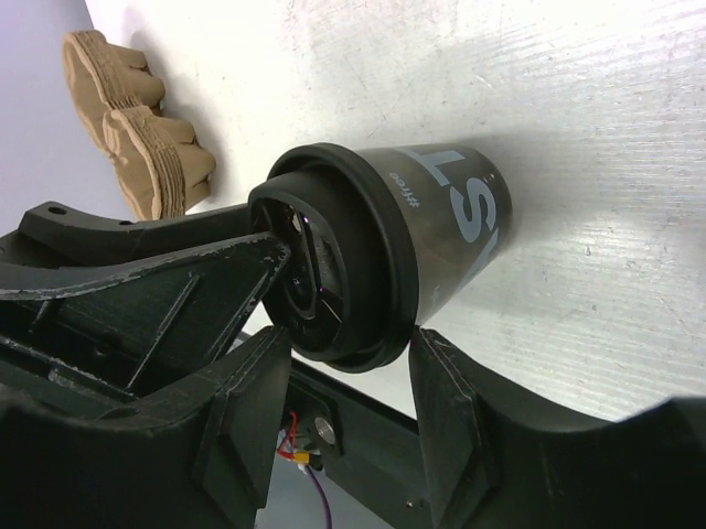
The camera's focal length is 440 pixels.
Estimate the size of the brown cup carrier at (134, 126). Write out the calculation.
True size ≈ 19.8 cm
Edges: (72, 33), (189, 207)
Size in pixels = sqrt((189 - 72)^2 + (207 - 33)^2) = 210 px
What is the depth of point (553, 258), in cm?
20.0
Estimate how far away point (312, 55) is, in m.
0.271
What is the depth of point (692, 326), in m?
0.167
